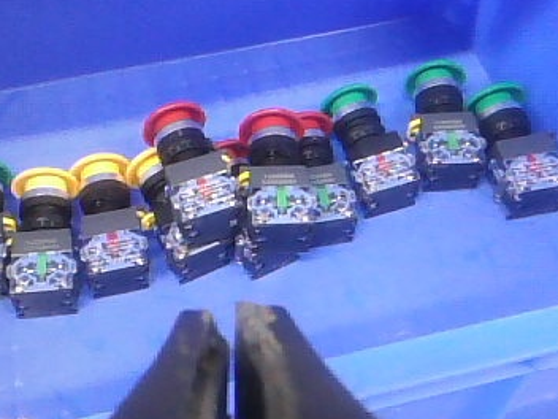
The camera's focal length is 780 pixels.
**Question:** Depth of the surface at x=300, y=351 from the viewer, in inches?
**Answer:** Looks like 4.2 inches.

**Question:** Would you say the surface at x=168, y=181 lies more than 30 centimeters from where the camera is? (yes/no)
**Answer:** Yes

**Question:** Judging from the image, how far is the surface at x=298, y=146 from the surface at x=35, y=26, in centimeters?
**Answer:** It comes to 18.4 centimeters.

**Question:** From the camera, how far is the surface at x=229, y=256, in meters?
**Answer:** The camera is 0.438 meters from the surface at x=229, y=256.

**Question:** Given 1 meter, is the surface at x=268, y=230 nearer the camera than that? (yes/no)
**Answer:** Yes

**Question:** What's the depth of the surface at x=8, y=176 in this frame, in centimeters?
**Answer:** Its depth is about 44.3 centimeters.

